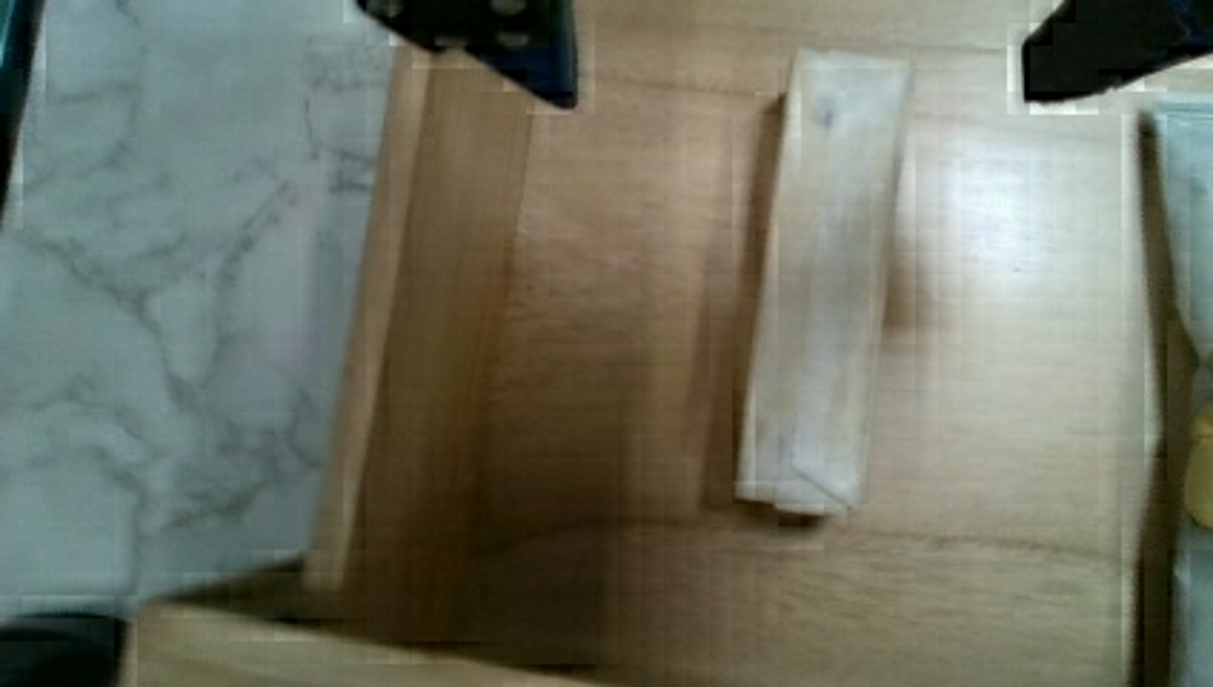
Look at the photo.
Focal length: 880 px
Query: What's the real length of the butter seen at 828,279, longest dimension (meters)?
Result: 0.119
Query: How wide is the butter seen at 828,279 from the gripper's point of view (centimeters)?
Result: 3.0
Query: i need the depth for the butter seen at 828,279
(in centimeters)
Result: 22.4
